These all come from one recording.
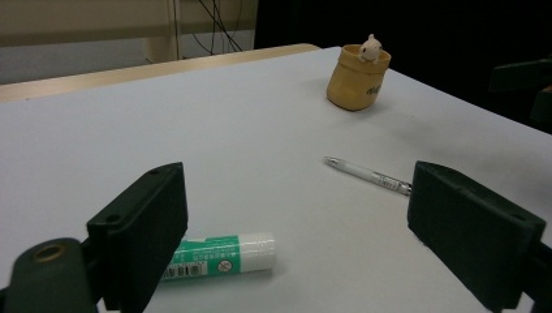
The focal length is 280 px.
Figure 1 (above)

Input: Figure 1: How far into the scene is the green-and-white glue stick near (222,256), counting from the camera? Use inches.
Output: about 7.4 inches
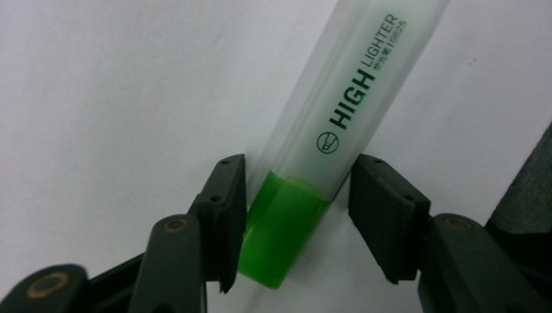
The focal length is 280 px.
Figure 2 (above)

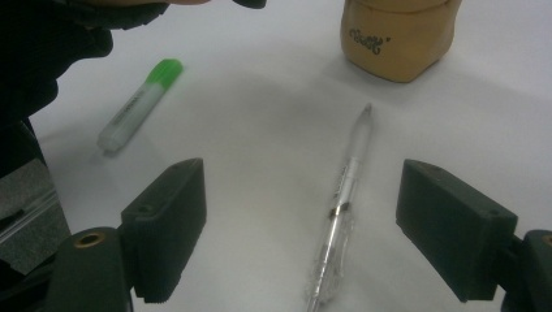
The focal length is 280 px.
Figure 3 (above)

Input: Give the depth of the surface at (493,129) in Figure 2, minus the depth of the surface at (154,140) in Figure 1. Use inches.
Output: -8.1 inches
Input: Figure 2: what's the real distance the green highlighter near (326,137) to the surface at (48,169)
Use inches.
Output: about 4.5 inches
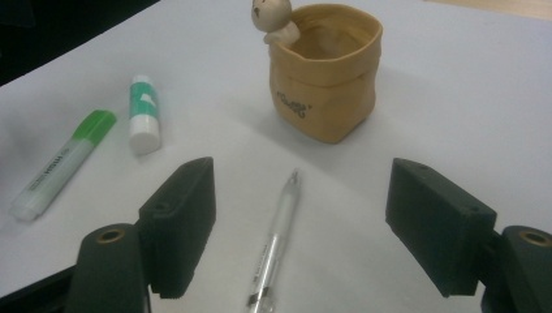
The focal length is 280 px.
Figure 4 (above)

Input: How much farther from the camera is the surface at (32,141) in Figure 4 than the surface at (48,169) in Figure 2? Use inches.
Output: 7.1 inches
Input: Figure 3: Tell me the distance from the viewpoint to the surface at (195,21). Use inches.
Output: about 14.7 inches
